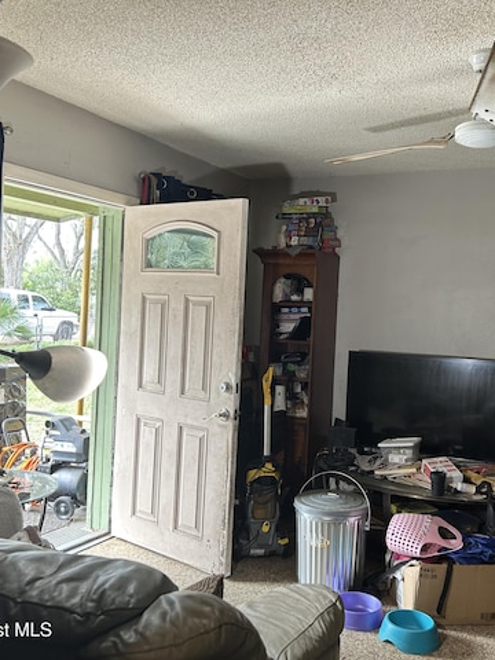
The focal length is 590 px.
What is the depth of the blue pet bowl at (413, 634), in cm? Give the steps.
Edge pixels: (378, 633), (439, 633)
Actual size ≈ 26.9 cm
Apparent size = 439 - 378 = 61 px
Depth = focal length × actual size / apparent size = 590 × 26.9 / 61 = 260.2 cm
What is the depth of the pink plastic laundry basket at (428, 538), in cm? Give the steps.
Edge pixels: (385, 533), (462, 539)
Actual size ≈ 38.4 cm
Apparent size = √((462 - 385)² + (539 - 533)²) = 77 px
Depth = focal length × actual size / apparent size = 590 × 38.4 / 77 = 294.2 cm
